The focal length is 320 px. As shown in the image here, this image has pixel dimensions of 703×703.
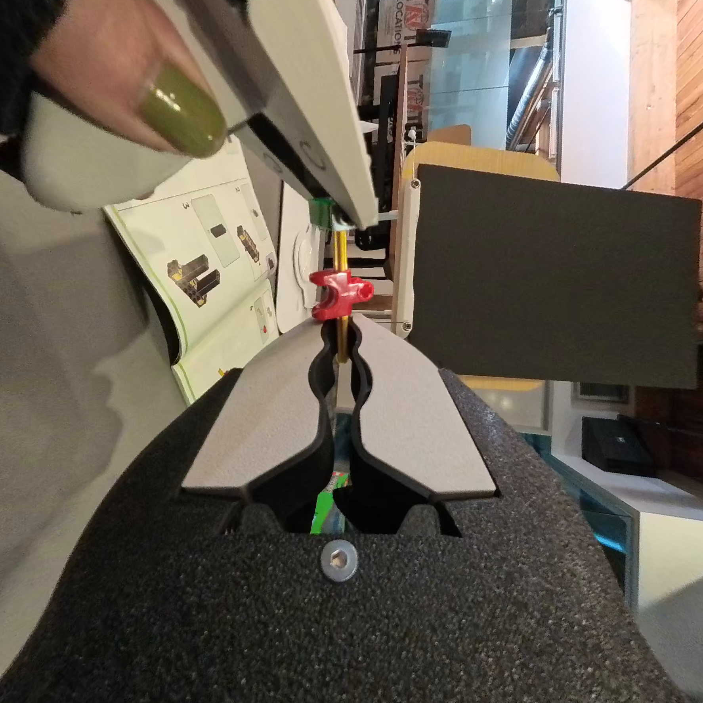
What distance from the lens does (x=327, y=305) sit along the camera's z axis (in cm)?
10.8

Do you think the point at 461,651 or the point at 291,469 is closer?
the point at 461,651

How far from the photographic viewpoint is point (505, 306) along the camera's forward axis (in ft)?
1.475

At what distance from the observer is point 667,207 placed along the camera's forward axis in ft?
1.579

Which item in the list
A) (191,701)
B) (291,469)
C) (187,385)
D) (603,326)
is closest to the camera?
(191,701)

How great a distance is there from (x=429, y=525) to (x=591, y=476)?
369.0 cm

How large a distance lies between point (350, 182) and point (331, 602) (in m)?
0.082

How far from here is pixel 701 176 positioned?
302.8 cm

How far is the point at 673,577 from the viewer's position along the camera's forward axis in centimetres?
220.4

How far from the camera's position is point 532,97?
3.842 meters

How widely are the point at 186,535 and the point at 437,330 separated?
1.352ft

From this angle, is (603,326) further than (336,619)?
Yes

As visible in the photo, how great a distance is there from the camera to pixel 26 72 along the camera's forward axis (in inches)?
1.67

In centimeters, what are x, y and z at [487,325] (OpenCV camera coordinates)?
(18.8, -3.9, 44.6)

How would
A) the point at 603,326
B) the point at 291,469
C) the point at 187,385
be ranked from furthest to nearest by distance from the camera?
the point at 603,326
the point at 187,385
the point at 291,469

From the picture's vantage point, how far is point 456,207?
17.27 inches

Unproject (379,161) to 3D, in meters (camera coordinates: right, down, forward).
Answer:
(0.152, -1.073, 1.745)

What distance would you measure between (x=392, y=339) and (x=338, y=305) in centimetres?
2.2

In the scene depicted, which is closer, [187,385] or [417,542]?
[417,542]

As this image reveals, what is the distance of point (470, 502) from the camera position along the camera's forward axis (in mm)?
64

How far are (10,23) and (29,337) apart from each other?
15.1 cm

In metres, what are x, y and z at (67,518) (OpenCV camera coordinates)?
(-0.149, 0.087, 0.166)

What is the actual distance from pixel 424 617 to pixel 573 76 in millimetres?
5375
